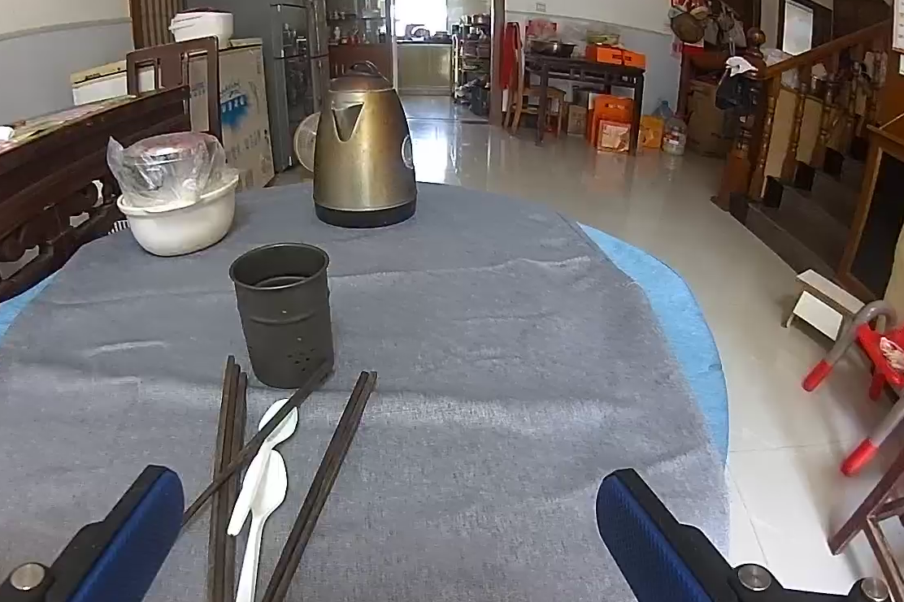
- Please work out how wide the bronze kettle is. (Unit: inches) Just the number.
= 5.3
